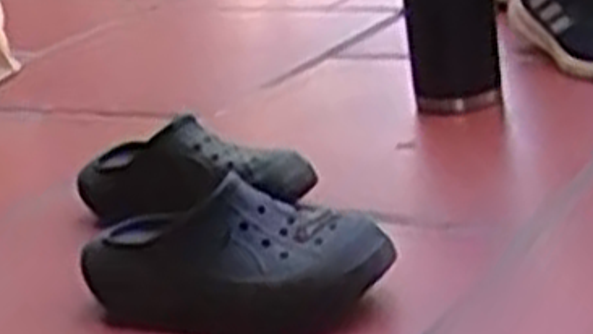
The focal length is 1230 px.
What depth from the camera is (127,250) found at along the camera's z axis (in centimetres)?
96.3

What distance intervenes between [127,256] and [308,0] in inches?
61.40

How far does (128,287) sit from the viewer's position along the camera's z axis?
0.955 meters

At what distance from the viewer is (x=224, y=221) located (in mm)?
912

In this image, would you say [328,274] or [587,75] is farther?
[587,75]

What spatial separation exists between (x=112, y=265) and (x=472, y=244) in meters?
0.303

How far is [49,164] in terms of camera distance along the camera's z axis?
1.596m

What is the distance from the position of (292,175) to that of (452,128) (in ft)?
1.029

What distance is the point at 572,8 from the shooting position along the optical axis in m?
1.375

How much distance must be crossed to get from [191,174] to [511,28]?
656mm

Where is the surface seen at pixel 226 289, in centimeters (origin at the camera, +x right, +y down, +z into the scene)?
(-5.1, 8.9, 89.8)

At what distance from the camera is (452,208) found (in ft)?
4.291

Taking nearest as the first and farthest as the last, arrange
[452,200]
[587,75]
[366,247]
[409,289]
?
1. [366,247]
2. [409,289]
3. [452,200]
4. [587,75]

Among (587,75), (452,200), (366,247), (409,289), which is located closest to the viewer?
(366,247)

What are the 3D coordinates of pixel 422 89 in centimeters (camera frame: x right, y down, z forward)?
(14.2, -8.7, 138.7)

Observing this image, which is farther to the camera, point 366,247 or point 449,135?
point 449,135

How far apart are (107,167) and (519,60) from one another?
59.6 centimetres

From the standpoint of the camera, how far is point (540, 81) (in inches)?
58.13

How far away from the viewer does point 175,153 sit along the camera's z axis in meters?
1.102

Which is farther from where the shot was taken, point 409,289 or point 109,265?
point 409,289

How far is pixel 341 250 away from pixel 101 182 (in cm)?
35.8

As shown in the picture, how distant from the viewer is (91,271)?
3.197 ft

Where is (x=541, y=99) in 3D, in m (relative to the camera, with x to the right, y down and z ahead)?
(0.284, -0.078, 1.407)
